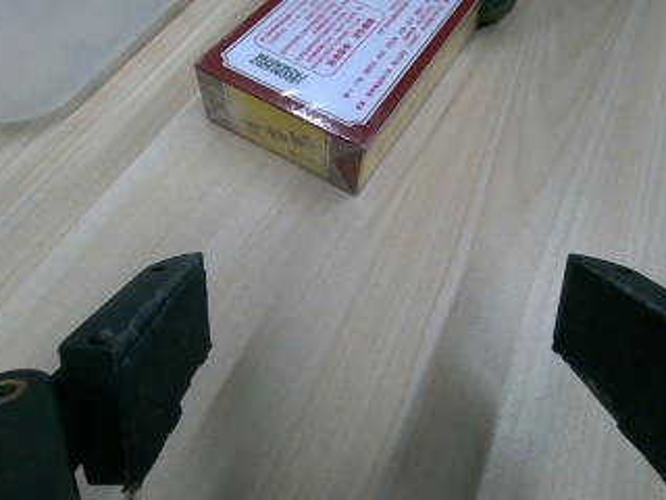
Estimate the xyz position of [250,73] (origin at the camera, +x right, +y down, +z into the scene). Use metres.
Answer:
(-0.025, -0.053, 0.137)

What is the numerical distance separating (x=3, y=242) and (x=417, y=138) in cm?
13.4

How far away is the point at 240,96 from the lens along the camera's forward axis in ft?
0.456

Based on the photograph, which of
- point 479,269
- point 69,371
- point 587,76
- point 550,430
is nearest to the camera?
point 69,371

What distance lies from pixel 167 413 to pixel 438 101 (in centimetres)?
14.3

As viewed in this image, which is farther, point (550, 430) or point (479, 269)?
point (479, 269)

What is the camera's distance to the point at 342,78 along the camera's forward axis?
13.9 cm

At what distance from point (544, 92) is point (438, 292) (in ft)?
0.334

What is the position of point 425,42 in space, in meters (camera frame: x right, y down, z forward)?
(0.031, -0.069, 0.150)

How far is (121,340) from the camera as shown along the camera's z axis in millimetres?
64

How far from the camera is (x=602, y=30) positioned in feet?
0.653

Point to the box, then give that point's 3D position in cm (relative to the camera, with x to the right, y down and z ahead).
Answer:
(340,80), at (0.2, -5.2, 13.8)

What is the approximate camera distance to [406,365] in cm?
12.3

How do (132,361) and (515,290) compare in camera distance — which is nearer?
(132,361)

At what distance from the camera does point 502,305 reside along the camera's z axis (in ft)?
0.438

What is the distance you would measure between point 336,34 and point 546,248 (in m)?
0.098

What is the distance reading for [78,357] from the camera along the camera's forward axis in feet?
0.204

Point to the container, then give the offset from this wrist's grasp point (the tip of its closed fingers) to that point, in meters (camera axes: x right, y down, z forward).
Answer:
(17, 53), offset (-0.125, -0.078, 0.051)

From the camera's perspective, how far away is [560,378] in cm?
12.4
